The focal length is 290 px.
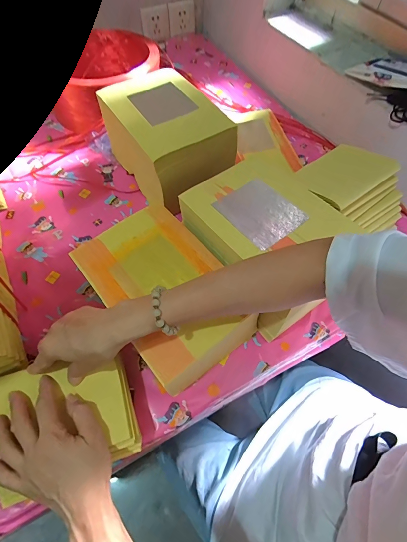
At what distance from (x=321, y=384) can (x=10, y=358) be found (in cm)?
52.7

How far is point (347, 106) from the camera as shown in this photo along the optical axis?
0.63m

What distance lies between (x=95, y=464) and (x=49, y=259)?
35.1 cm

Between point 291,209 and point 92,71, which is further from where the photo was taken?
point 92,71

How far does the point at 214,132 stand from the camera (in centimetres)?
49.2

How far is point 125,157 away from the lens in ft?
1.93

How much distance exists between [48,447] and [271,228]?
1.190ft

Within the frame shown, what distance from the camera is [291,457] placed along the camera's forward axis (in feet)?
1.59

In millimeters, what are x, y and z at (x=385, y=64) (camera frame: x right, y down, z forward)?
(353, -401, 568)

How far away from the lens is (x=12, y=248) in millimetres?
531

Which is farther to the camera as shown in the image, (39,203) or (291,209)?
(39,203)

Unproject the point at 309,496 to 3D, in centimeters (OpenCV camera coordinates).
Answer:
(13.9, 29.7, 38.4)

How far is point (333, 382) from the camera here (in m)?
0.58

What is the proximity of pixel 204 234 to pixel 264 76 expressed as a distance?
75.5 cm

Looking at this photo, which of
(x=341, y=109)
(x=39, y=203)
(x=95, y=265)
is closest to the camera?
(x=95, y=265)

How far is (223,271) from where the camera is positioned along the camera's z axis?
306 mm

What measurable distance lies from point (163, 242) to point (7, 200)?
1.259 ft

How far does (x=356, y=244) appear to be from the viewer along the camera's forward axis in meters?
0.27

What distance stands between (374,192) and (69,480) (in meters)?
0.55

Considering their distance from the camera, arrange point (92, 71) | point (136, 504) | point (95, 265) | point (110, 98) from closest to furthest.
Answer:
point (95, 265) < point (110, 98) < point (92, 71) < point (136, 504)

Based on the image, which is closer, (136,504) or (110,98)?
(110,98)

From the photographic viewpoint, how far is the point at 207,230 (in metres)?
0.41

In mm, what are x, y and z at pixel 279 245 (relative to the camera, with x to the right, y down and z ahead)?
(99, -33, 381)
